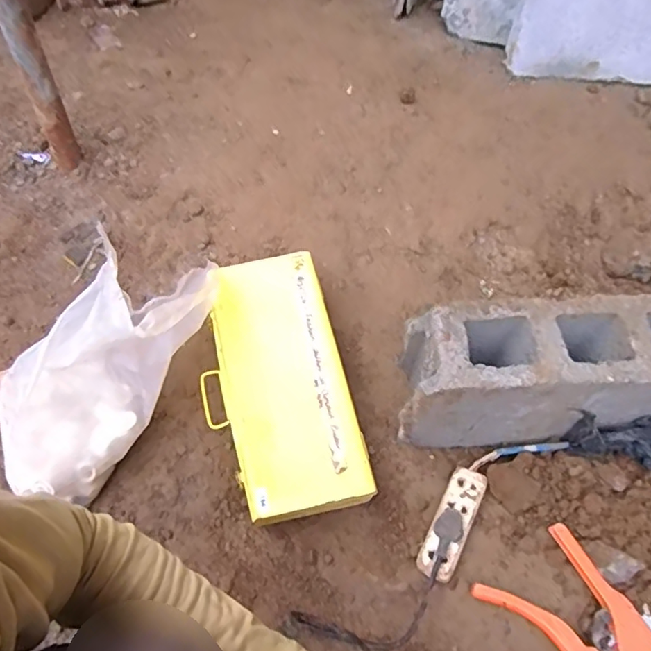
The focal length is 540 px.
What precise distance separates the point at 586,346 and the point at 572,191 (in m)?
0.406

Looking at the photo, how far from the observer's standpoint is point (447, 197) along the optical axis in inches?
38.58

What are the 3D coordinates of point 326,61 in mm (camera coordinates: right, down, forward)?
(-2, -557, 1200)

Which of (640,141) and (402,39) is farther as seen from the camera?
(402,39)

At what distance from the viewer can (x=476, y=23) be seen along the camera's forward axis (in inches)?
48.99

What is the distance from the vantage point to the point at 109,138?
106.3 centimetres

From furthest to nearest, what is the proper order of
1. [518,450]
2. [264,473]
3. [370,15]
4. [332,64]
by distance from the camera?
1. [370,15]
2. [332,64]
3. [518,450]
4. [264,473]

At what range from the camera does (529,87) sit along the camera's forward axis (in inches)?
45.82

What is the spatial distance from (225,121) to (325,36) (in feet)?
1.184

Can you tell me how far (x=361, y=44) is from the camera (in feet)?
4.101

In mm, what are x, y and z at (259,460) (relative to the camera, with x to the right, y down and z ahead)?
(-85, 173, 666)

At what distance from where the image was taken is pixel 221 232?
3.061ft

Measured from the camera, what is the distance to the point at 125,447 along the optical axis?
68.3 cm

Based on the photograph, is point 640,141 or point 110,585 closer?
point 110,585

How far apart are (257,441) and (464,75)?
2.969 ft

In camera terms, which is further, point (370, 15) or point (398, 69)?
point (370, 15)

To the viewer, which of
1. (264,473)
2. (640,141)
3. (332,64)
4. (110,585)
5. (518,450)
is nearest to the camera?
(110,585)

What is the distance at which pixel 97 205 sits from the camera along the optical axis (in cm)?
97.8

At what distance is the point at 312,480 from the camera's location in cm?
64.8

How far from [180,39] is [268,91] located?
319 mm

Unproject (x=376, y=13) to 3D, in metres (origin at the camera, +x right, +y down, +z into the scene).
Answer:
(0.115, -0.727, 1.346)

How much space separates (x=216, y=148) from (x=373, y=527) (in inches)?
29.30

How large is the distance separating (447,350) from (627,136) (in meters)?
0.737
